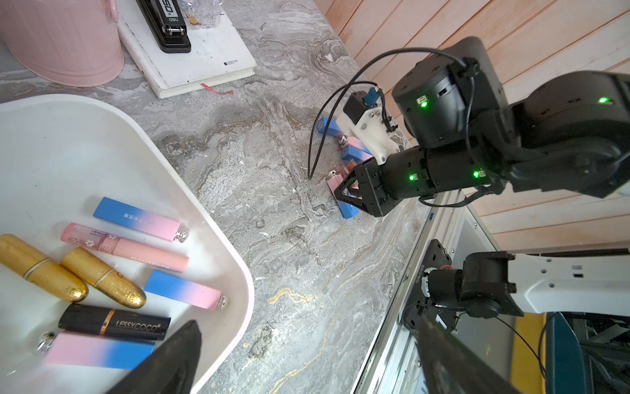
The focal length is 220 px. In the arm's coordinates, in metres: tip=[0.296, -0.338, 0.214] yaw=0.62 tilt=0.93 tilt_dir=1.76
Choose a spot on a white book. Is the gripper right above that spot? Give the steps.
White book: at (220, 60)
Spot straight below the gripper: (233, 303)
Offset right in the picture ≈ -0.050 m
Offset up in the picture ≈ 0.293 m
Picture right, in the arm's axes = (cos(yaw), sin(yaw)) = (cos(0.62), sin(0.62)) = (0.814, 0.581)
Picture up, in the arm's axes = (-sin(yaw), cos(yaw)) = (-0.581, 0.814)
Move = offset right * picture right + offset up * picture up = -0.050 * (0.814, 0.581) + 0.293 * (-0.581, 0.814) = (-0.211, 0.209) m
New position = tip + move = (0.296, -0.338) + (-0.211, 0.209) = (0.085, -0.129) m
Length of the move = sqrt((-0.211)^2 + 0.209^2) = 0.297 m
Lined up (within 0.02 m)? 0.297 >= 0.02, so no
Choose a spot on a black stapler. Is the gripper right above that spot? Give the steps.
Black stapler: at (162, 14)
Spot straight below the gripper: (233, 303)
Offset right in the picture ≈ -0.114 m
Offset up in the picture ≈ 0.282 m
Picture right, in the arm's axes = (cos(yaw), sin(yaw)) = (cos(0.62), sin(0.62)) = (0.814, 0.581)
Picture up, in the arm's axes = (-sin(yaw), cos(yaw)) = (-0.581, 0.814)
Move = offset right * picture right + offset up * picture up = -0.114 * (0.814, 0.581) + 0.282 * (-0.581, 0.814) = (-0.257, 0.163) m
New position = tip + move = (0.296, -0.338) + (-0.257, 0.163) = (0.039, -0.175) m
Length of the move = sqrt((-0.257)^2 + 0.163^2) = 0.304 m
Lined up (within 0.02 m)? 0.304 >= 0.02, so no
